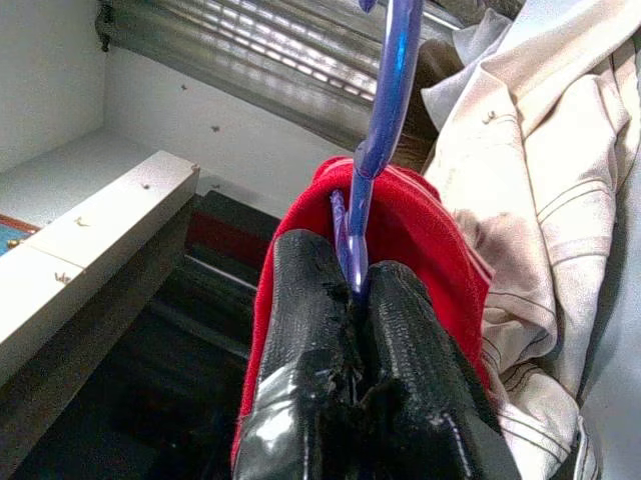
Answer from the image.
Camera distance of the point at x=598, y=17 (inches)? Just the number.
10.9
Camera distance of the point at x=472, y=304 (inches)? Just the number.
5.8
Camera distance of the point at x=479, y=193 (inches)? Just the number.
10.6
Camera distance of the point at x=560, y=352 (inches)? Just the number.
7.8
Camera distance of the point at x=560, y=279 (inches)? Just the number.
7.9
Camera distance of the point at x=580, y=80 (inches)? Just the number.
10.2
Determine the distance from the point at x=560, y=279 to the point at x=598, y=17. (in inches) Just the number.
7.9
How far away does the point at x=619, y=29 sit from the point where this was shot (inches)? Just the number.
10.3
